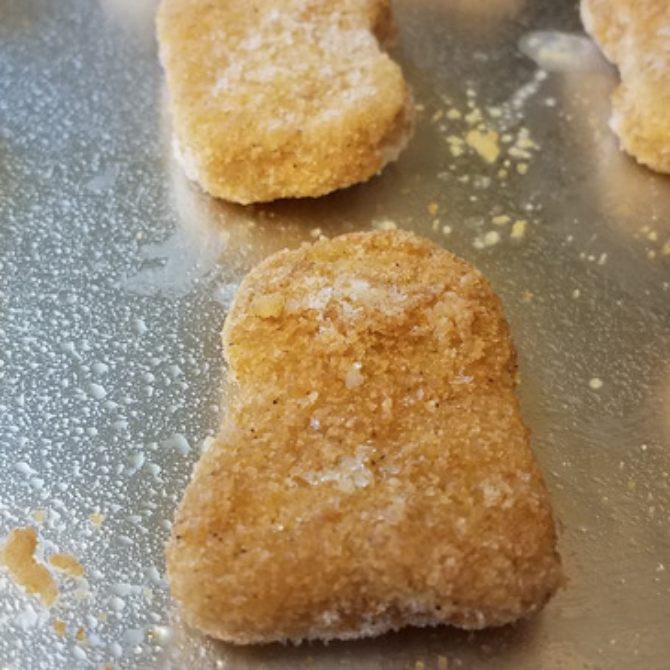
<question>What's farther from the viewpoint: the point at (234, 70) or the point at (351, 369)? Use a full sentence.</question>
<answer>As for the point at (234, 70) and the point at (351, 369), the farther away is the point at (234, 70).</answer>
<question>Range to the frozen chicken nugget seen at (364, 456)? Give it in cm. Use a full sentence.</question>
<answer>Looking through the camera, the frozen chicken nugget seen at (364, 456) is about 18.5 centimeters away.</answer>
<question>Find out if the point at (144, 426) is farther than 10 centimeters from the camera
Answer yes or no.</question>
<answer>yes</answer>
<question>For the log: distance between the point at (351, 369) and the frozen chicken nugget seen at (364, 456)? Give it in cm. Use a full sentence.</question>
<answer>The estimated distance from the frozen chicken nugget seen at (364, 456) to the point at (351, 369) is 1.2 centimeters.</answer>
